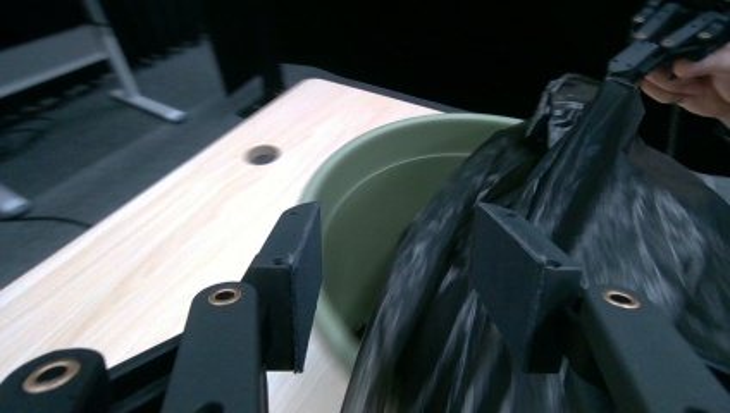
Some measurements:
- Which of point [88, 62] and point [231, 243] is at the front, depth-wise?
= point [231, 243]
- Estimate depth: point [112, 345]. [metres] No need to be exact. Number only.
= 0.3
- Determine whether point [100, 102] or point [78, 162] is closer to the camera.
= point [78, 162]
- Does the camera see point [303, 339] at a greater distance than point [231, 64]?
= no
